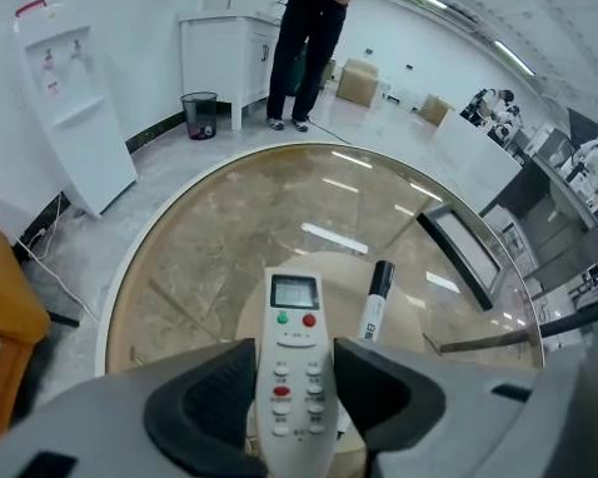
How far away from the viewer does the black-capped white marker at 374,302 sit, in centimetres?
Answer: Approx. 14.7 centimetres.
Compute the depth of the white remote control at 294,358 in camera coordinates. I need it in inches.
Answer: Approx. 3.6 inches.
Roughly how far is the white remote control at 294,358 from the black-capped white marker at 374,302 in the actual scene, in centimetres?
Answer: Approx. 8.7 centimetres.
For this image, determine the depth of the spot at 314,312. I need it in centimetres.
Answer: Approx. 10.9 centimetres.
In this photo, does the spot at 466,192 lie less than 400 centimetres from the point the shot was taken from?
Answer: Yep.
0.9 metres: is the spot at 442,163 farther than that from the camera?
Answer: Yep.
